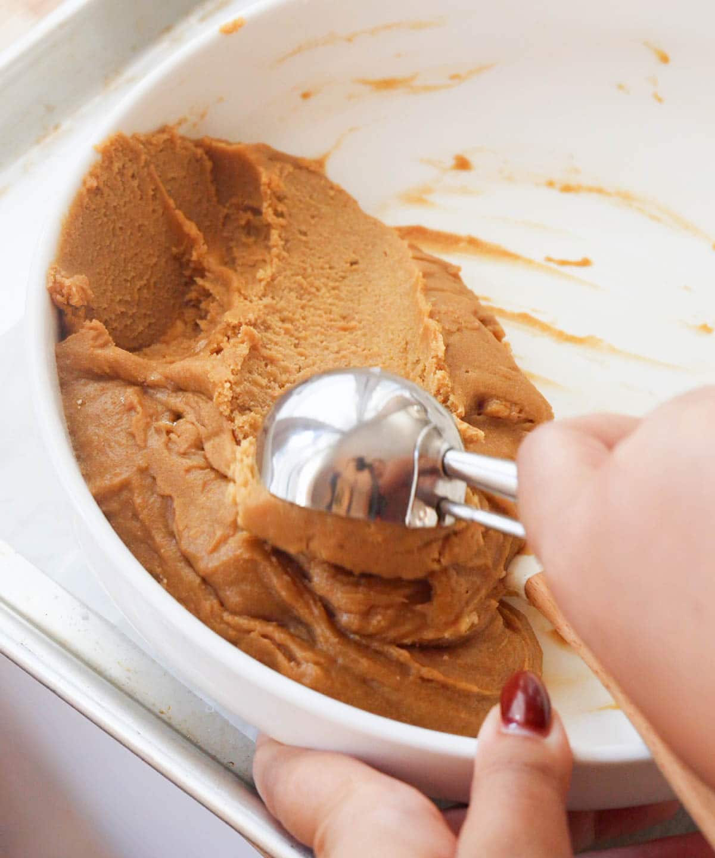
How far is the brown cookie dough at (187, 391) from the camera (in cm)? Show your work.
Opposite edges: (45, 284), (537, 642)
True span ~ 15.1 cm
Apparent span = sqrt((537 - 45)**2 + (642 - 284)**2) = 608 px
Focal length ~ 1620 px
Depth = focal length * true span / apparent span = 1620 * 15.1 / 608 = 40.2 cm
